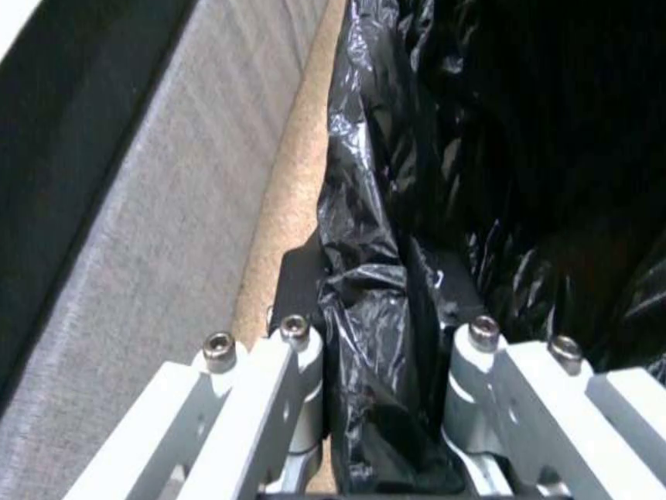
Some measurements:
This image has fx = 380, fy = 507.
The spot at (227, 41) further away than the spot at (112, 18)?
Yes
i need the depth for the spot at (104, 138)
0.272 metres
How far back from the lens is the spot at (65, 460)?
0.251 metres
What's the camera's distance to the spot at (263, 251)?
0.458 metres
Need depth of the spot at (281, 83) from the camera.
0.488 metres
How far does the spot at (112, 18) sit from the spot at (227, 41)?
0.134 metres
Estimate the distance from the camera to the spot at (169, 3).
0.322 metres
